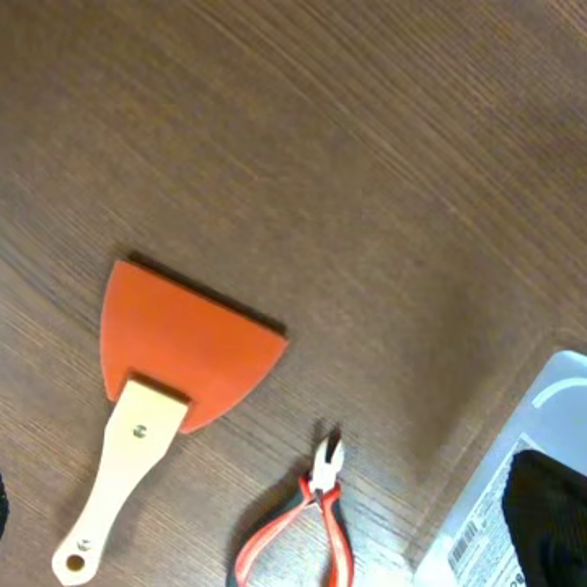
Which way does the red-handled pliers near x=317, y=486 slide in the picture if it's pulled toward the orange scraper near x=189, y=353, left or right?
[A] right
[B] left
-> B
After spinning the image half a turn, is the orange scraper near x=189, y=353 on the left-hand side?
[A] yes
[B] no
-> B
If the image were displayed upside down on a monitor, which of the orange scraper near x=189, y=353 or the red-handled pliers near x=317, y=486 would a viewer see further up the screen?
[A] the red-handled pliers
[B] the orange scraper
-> A
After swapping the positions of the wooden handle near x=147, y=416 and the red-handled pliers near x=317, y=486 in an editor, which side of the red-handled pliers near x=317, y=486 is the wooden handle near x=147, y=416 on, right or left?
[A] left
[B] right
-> B
